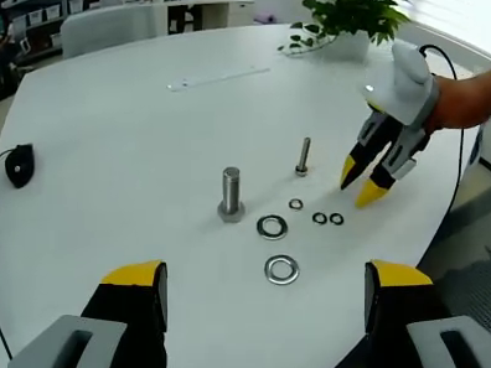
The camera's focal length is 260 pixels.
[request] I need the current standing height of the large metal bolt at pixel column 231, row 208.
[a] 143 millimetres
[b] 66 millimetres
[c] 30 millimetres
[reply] b
